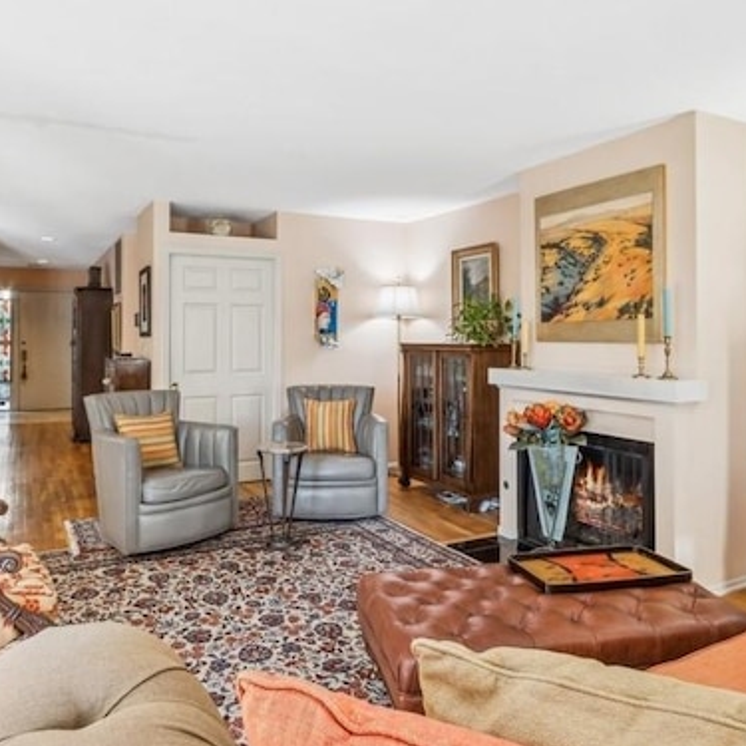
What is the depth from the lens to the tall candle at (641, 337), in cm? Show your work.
Edge pixels: (641, 311), (641, 358)
Real size across the line of sight ≈ 23.8 cm
Apparent size = 358 − 311 = 47 px
Focal length ≈ 660 px
Distance = focal length × real size / apparent size = 660 × 23.8 / 47 = 334.2 cm
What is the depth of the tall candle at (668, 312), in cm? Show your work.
Edge pixels: (668, 288), (668, 338)
Real size across the line of sight ≈ 25.5 cm
Apparent size = 338 − 288 = 50 px
Distance = focal length × real size / apparent size = 660 × 25.5 / 50 = 336.6 cm
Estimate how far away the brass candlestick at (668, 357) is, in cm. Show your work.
Edge pixels: (668, 335), (668, 379)
Real size across the line of sight ≈ 22.8 cm
Apparent size = 379 − 335 = 44 px
Distance = focal length × real size / apparent size = 660 × 22.8 / 44 = 342.0 cm
